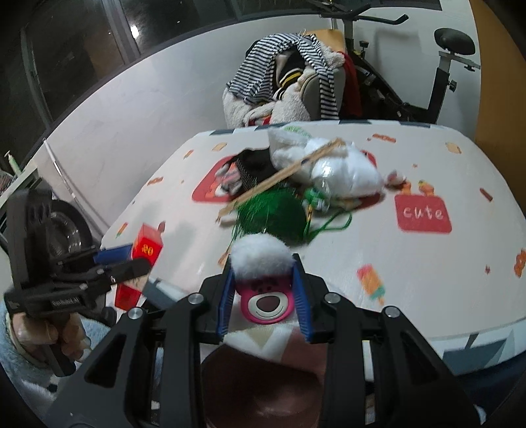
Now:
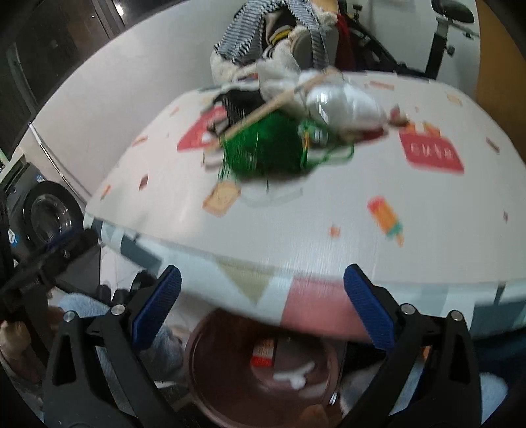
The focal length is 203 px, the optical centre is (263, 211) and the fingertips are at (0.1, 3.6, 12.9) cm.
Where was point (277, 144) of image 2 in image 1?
[284, 220]
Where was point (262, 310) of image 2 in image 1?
[266, 352]
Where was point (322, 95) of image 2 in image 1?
[325, 169]
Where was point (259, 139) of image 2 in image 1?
[269, 214]
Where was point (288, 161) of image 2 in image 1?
[293, 233]
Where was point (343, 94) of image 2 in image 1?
[345, 166]
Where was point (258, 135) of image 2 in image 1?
[268, 211]
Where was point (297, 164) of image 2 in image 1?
[300, 235]
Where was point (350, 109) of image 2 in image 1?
[350, 180]
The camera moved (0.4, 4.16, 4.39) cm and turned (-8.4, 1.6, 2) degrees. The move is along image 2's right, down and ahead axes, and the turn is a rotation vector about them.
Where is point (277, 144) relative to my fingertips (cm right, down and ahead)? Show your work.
In image 1: (284, 220)
Lens distortion: small
Corrected for the turn = (284, 220) rotated by (8.4, -1.6, -2) degrees = (278, 190)
Parallax in y = 190 − 144 = 46 px
Pixels from centre = 190 − 211 = -21 px
Depth = (focal length × move down − pixels from centre × move ahead) / parallax = (203 × 4.16 − (-21) × 4.39) / 46 = (844.48 − (-92.19)) / 46 = 936.67 / 46 = 20.4 cm
Right of the camera ≈ 1.5 cm
Down from the camera ≈ -6.9 cm
From the fingertips = (right, down, depth) − fingertips = (1.5, -6.9, 20.4) − (0.1, 3.6, 12.9) = (1.4, -10.5, 7.5) cm
Would the fingertips close on that exact spot? no
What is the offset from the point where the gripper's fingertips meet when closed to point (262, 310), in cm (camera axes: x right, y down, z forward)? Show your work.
In image 1: (266, 352)
Lens distortion: too large to triangulate
Depth by eye ≈ 16.4 cm
Right of the camera ≈ -0.1 cm
Down from the camera ≈ 8.7 cm
From the fingertips = (right, down, depth) − fingertips = (-0.1, 8.7, 16.4) − (0.1, 3.6, 12.9) = (-0.2, 5.1, 3.5) cm
Would the fingertips close on that exact spot? no
